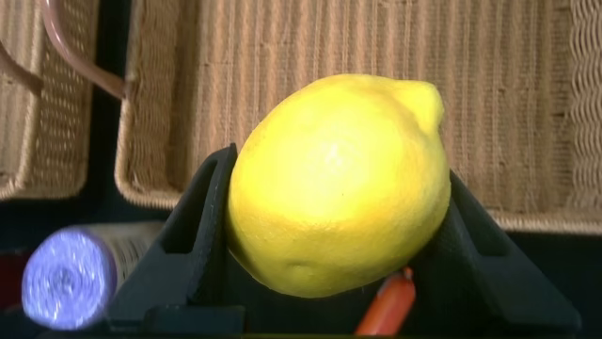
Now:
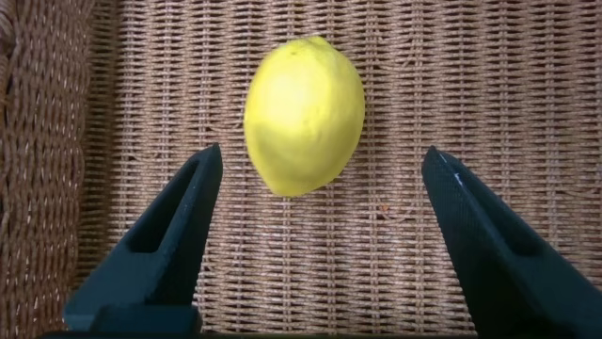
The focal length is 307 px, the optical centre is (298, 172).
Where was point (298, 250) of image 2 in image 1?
hidden
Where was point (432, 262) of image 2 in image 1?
hidden
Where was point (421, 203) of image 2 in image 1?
hidden
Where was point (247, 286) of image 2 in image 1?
hidden
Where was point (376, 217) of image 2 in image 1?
hidden
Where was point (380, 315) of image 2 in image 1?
hidden
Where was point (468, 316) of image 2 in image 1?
hidden
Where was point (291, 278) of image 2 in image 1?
hidden
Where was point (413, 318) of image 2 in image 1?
hidden
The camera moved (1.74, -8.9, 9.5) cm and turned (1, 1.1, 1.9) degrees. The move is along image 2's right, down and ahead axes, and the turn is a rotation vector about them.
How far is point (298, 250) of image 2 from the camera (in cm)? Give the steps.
Match in image 1: hidden, so can't triangulate
Depth by eye ~ 20.1 cm
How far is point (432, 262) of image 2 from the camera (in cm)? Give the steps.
Match in image 1: hidden, so can't triangulate
Depth by eye ~ 19.4 cm
